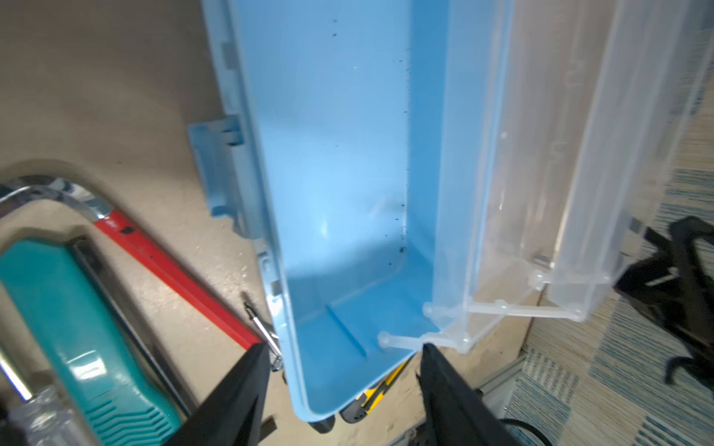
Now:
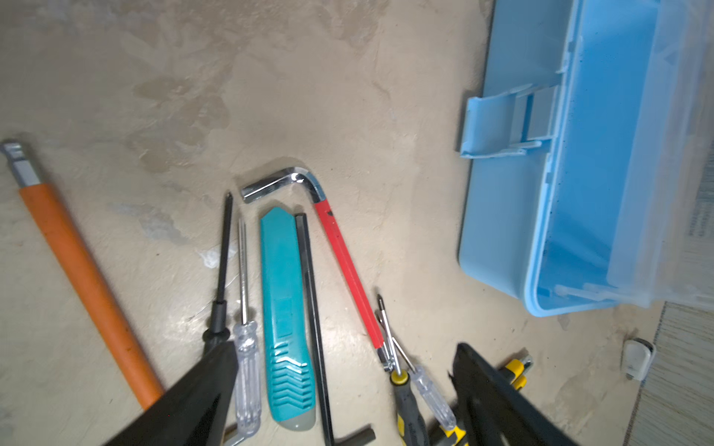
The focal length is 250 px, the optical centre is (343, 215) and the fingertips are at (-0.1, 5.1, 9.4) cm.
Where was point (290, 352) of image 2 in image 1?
[119, 407]
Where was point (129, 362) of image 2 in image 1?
out of view
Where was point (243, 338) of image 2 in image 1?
[34, 417]
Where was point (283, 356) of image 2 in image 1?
[111, 413]
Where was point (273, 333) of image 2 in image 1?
[85, 394]
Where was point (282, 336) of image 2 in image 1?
[100, 395]
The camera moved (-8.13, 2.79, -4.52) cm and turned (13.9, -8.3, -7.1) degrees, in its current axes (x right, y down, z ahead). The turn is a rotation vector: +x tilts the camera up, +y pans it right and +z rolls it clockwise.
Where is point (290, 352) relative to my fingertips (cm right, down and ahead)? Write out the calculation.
In image 1: (119, 407)
Lens distortion: small
Corrected for the turn = (119, 407) rotated by (-13.9, 8.3, 7.1) degrees = (111, 457)
Shift in x = 111 - 290 = -179 px
Pixels from centre = 111 - 343 = -232 px
Depth = (focal length · move right - pixels from centre · move ahead) / shift = (250 · (-8.13) - (-232) · (-4.52)) / (-179) = (-2032.5 - 1048.64) / (-179) = -3081.14 / (-179) = 17.2 cm
Right of the camera ≈ -3.6 cm
Down from the camera ≈ 8.9 cm
Offset = (right, down, depth) - fingertips = (-3.6, 8.9, 17.2) - (-0.1, 5.1, 9.4) = (-3.5, 3.8, 7.8) cm
Would the fingertips close on that exact spot? no
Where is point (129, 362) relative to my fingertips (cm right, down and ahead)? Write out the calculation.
In image 1: out of view, so can't triangulate
Depth ≈ 14.4 cm
Right of the camera ≈ -12.4 cm
Down from the camera ≈ 8.0 cm
Offset = (right, down, depth) - fingertips = (-12.4, 8.0, 14.4) - (-0.1, 5.1, 9.4) = (-12.3, 2.9, 5.0) cm
Would the fingertips close on that exact spot? no
